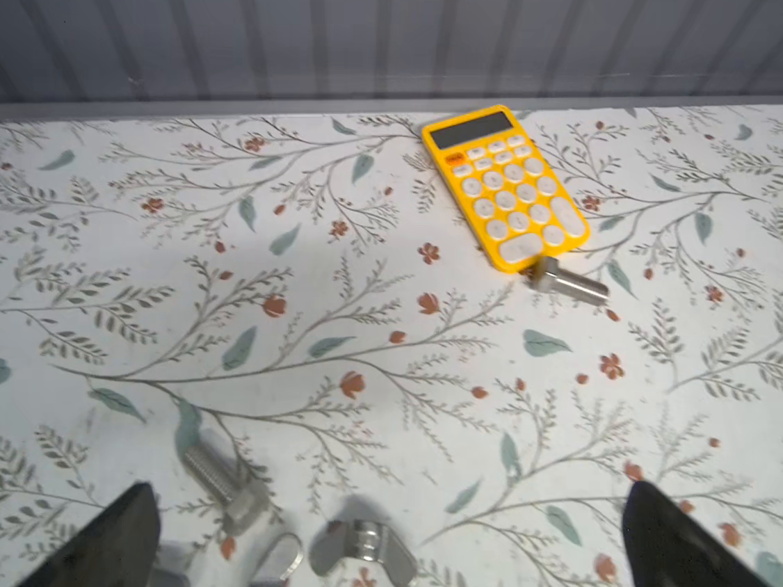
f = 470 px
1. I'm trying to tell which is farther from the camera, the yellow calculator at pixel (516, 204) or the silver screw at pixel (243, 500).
My answer is the yellow calculator.
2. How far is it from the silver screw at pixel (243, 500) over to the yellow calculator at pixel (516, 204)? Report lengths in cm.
Somewhere around 26cm.
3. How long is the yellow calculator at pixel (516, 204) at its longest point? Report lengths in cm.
Roughly 14cm at its longest.
